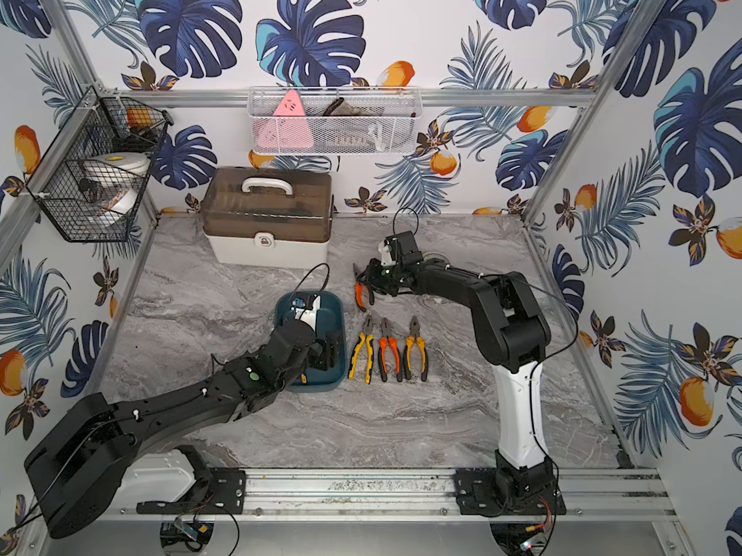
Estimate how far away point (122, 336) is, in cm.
98.2
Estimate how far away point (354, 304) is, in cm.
103.1
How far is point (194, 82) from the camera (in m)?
0.942
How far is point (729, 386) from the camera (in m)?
0.642
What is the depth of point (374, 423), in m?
0.846
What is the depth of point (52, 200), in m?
0.759
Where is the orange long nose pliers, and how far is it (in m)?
(384, 341), 0.959 m
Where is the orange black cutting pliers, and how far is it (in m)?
(415, 336), 0.962 m
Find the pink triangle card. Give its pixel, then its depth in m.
(286, 129), 0.885 m
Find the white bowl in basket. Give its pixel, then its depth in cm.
(106, 178), 81.8 cm
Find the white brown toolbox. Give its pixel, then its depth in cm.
(254, 217), 95.2 cm
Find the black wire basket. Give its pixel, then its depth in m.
(93, 180), 0.824 m
